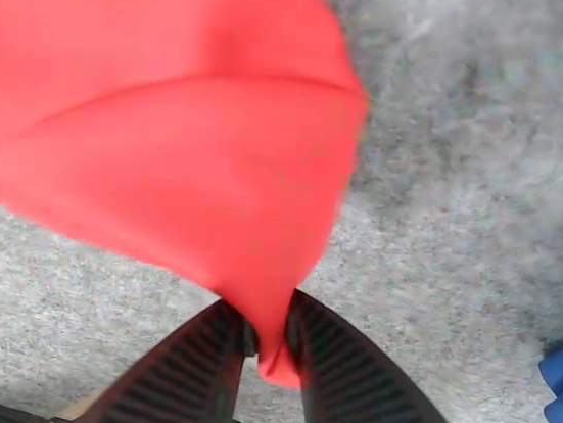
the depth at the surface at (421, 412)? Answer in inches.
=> about 3.3 in
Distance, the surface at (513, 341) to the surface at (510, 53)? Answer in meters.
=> about 0.130 m
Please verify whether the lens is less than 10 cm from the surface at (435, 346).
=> no
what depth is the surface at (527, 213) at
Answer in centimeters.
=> about 17.1 cm
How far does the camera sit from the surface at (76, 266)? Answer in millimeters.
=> about 207 mm
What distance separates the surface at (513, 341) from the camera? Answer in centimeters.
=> about 20.7 cm
